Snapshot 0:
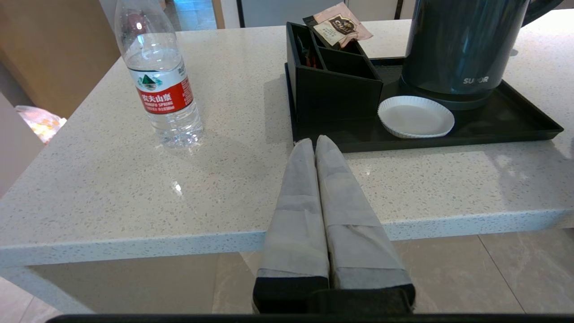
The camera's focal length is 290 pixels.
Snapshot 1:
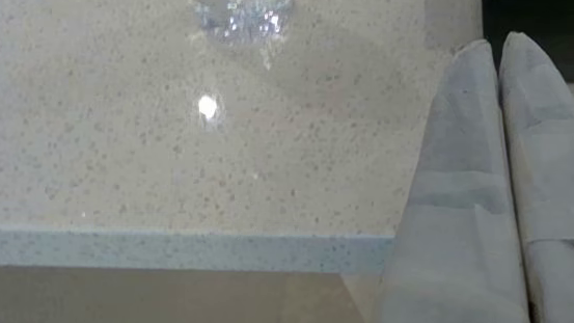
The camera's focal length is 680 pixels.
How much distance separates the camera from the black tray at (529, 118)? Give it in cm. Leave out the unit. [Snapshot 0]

42.8

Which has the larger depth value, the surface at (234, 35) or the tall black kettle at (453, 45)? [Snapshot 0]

surface at (234, 35)

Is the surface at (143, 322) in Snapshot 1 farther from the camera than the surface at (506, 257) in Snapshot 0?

no

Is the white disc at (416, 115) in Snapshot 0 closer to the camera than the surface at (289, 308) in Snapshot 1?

yes

